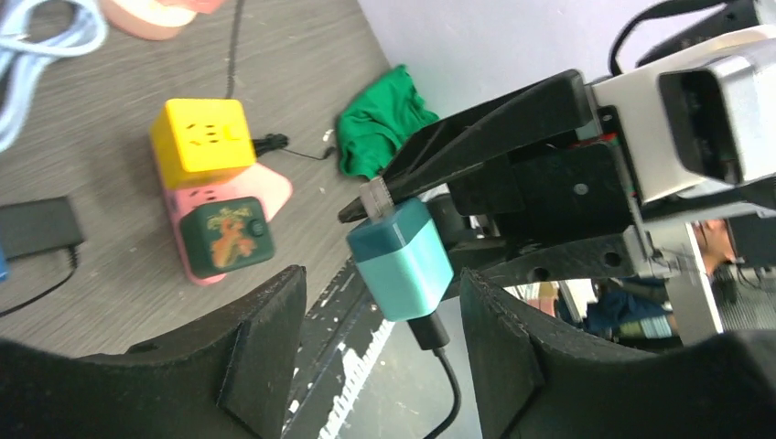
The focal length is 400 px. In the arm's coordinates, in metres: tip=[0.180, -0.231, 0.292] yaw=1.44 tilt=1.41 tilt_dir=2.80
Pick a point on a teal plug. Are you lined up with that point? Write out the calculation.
Teal plug: at (394, 241)
Going straight down, the gripper lands at: (109, 338)
Error right in the image ≈ 0.008 m
Error up in the image ≈ 0.013 m
Image right, in the arm's axes = (cos(yaw), sin(yaw)) = (cos(1.44), sin(1.44)) = (0.130, 0.991)
Image up, in the arm's axes = (-sin(yaw), cos(yaw)) = (-0.991, 0.130)
Move = error right × image right + error up × image up = 0.008 × (0.130, 0.991) + 0.013 × (-0.991, 0.130) = (-0.012, 0.010) m
Target = tip + move = (0.180, -0.231) + (-0.012, 0.010) = (0.168, -0.221) m
Length of the move = √((-0.012)² + 0.010²) = 0.016 m
Lined up (within 0.02 m)? 0.016 < 0.02, so yes
